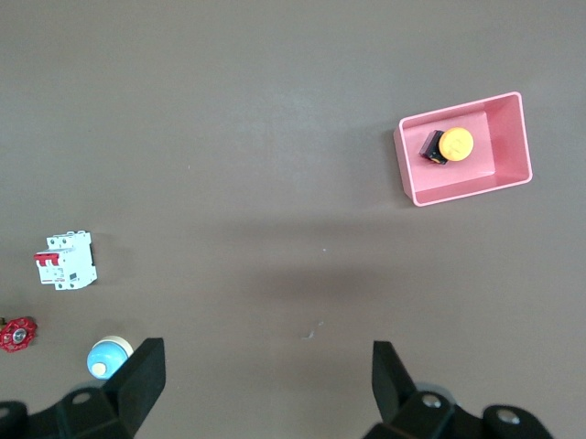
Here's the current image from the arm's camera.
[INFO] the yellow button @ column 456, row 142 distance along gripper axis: 261 millimetres
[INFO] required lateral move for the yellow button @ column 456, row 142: Right
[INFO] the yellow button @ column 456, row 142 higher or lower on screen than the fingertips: Higher
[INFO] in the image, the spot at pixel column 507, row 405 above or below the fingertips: Below
